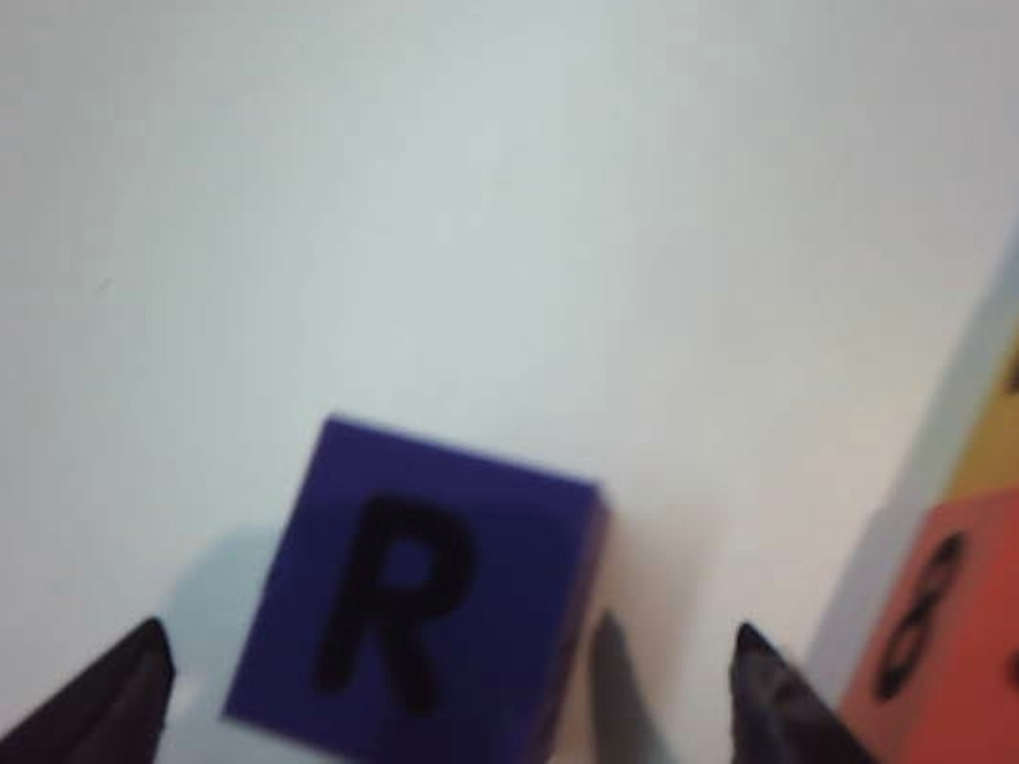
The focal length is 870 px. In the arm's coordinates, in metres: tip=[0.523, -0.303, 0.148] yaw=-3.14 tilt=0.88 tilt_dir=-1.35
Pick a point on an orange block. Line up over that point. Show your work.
Orange block: at (993, 663)
Spot straight below the gripper: (538, 645)
Offset right in the image ≈ 0.066 m
Offset up in the image ≈ 0.000 m
Image right, in the arm's axes = (cos(yaw), sin(yaw)) = (cos(-3.14), sin(-3.14)) = (-1.000, -0.002)
Image up, in the arm's axes = (-sin(yaw), cos(yaw)) = (0.002, -1.000)
Move = offset right * image right + offset up * image up = 0.066 * (-1.000, -0.002) + 0.000 * (0.002, -1.000) = (-0.066, 0.000) m
Target = tip + move = (0.523, -0.303) + (-0.066, 0.000) = (0.457, -0.303) m
Length of the move = sqrt((-0.066)^2 + 0.000^2) = 0.066 m
Lined up before the move (within 0.02 m)? 0.066 >= 0.02, so no
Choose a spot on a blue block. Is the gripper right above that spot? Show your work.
Blue block: at (418, 621)
Spot straight below the gripper: (538, 645)
Offset right in the image ≈ -0.020 m
Offset up in the image ≈ 0.003 m
Image right, in the arm's axes = (cos(yaw), sin(yaw)) = (cos(-3.14), sin(-3.14)) = (-1.000, -0.002)
Image up, in the arm's axes = (-sin(yaw), cos(yaw)) = (0.002, -1.000)
Move = offset right * image right + offset up * image up = -0.020 * (-1.000, -0.002) + 0.003 * (0.002, -1.000) = (0.020, -0.003) m
Target = tip + move = (0.523, -0.303) + (0.020, -0.003) = (0.543, -0.306) m
Length of the move = sqrt(0.020^2 + (-0.003)^2) = 0.02022 m
Lined up (within 0.02 m)? 0.02022 >= 0.02, so no
